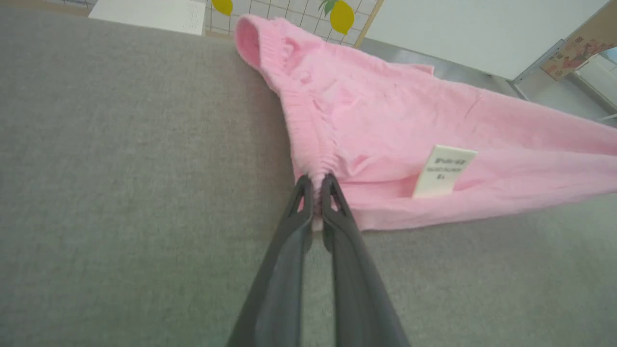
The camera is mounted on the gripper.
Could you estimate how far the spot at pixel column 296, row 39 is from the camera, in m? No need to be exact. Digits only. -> 0.20
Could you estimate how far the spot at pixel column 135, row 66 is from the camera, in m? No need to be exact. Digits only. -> 0.17
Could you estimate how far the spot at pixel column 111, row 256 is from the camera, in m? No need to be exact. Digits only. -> 0.11
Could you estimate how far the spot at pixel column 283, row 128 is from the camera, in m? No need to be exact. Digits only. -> 0.18
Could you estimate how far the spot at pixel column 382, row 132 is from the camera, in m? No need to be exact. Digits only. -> 0.20
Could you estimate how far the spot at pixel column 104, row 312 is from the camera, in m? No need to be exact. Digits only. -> 0.10
